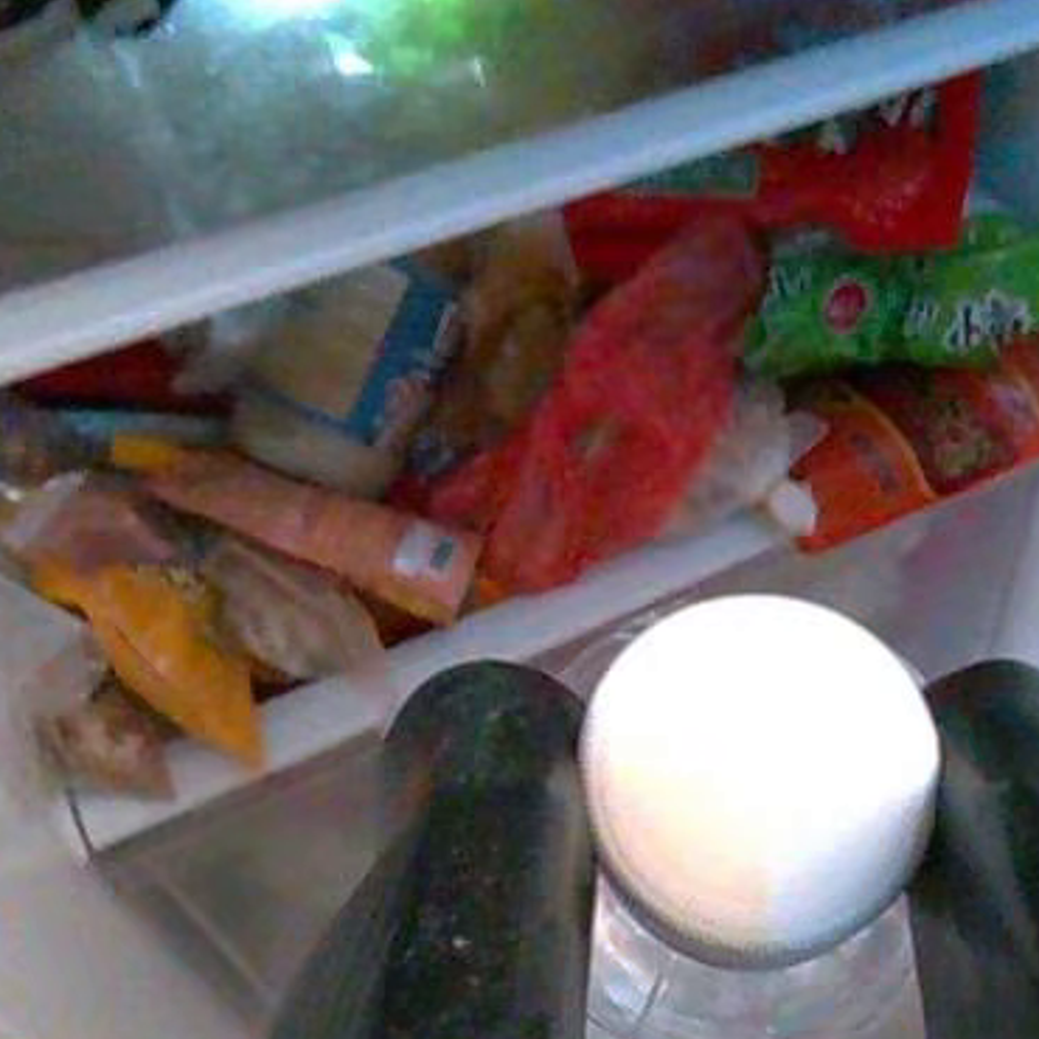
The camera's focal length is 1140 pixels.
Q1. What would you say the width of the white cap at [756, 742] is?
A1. ~2.7 centimeters

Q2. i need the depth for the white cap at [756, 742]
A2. ~8.6 centimeters

